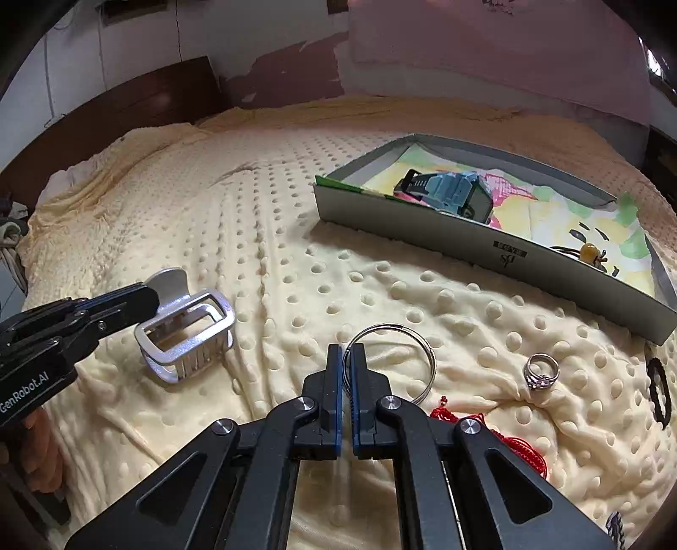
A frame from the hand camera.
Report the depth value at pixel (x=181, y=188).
about 0.370 m
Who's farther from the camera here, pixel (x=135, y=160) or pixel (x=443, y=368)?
pixel (x=135, y=160)
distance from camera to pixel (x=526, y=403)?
about 0.094 m
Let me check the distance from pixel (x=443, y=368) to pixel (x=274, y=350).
about 0.087 m
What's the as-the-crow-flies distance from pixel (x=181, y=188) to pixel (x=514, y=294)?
about 0.483 m
